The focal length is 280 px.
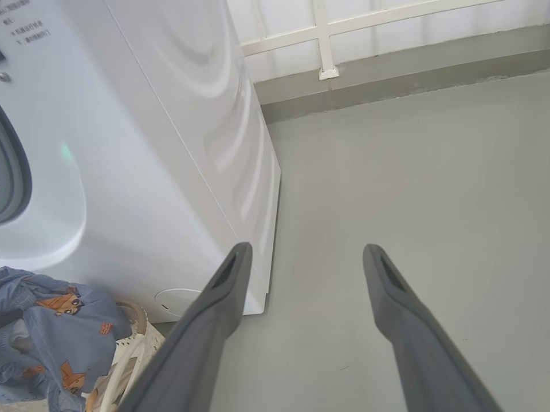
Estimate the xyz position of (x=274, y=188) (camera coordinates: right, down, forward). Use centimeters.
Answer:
(0.2, -3.7, 65.8)

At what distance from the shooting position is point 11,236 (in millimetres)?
394

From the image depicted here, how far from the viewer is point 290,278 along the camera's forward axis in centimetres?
51.8

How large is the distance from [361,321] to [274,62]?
0.944 meters

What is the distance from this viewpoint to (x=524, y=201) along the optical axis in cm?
46.3

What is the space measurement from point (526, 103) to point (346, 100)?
0.513 m

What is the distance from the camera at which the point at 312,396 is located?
0.365m

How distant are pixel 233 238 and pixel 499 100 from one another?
2.778 feet

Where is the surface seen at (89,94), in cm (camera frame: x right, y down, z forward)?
(-14.4, -8.6, 22.6)

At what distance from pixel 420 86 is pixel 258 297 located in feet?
2.823

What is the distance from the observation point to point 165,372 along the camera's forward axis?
0.186 ft

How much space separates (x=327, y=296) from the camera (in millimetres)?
465

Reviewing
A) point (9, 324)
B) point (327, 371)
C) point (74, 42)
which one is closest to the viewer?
point (74, 42)

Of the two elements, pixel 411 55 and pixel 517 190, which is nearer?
pixel 517 190

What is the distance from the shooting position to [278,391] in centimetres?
38.5

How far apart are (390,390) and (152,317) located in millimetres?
389

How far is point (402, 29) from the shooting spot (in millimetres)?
938

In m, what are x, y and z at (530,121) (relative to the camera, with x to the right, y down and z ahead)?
(0.631, -0.211, 0.621)

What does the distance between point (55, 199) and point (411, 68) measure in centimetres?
100.0

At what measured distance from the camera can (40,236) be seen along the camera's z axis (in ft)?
1.275

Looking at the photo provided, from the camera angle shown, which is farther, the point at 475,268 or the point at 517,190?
the point at 517,190

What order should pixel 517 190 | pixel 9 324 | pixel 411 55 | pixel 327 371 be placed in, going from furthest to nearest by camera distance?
pixel 411 55, pixel 517 190, pixel 327 371, pixel 9 324

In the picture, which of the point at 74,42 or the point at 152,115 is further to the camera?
the point at 152,115
